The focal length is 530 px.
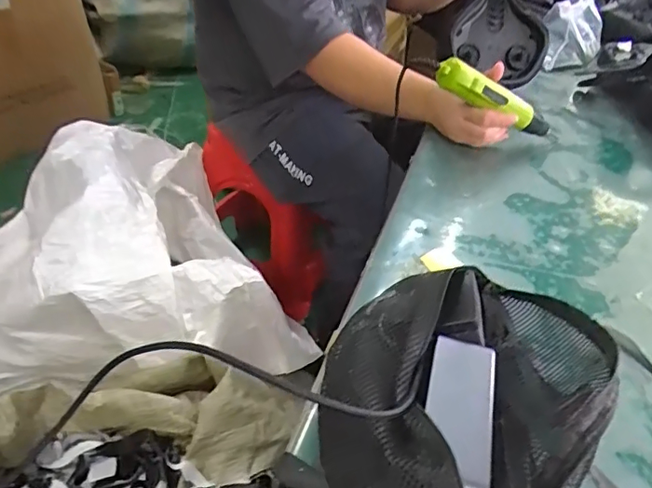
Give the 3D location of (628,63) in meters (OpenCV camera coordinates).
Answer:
(0.597, -0.356, 1.044)

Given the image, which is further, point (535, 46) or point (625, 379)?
point (535, 46)

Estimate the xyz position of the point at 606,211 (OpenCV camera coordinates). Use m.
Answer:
(0.374, -0.043, 0.704)

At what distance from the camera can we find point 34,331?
958mm

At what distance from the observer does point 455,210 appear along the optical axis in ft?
2.191

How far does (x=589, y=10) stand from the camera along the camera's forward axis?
125.0 cm

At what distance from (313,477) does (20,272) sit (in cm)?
78.2

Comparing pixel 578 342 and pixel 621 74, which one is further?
pixel 621 74

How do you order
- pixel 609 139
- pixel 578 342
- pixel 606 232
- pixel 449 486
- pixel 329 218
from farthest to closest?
pixel 329 218, pixel 609 139, pixel 606 232, pixel 578 342, pixel 449 486

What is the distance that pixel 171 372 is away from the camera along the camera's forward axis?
2.678 feet

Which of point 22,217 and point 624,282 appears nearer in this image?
point 624,282

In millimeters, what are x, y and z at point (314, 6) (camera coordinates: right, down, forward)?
(-20, -402, 896)

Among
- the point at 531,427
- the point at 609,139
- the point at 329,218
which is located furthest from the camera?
the point at 329,218

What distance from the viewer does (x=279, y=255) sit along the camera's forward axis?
1.446 metres

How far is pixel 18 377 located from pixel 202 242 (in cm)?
46.7

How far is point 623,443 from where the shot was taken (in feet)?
1.395

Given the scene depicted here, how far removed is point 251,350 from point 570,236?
1.773ft

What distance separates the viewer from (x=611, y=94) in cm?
104.1

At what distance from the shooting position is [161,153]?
128.2 cm

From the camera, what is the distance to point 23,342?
3.214ft

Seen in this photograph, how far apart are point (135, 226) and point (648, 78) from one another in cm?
97.4

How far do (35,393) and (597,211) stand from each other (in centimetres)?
84.9

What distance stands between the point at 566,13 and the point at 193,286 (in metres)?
1.029
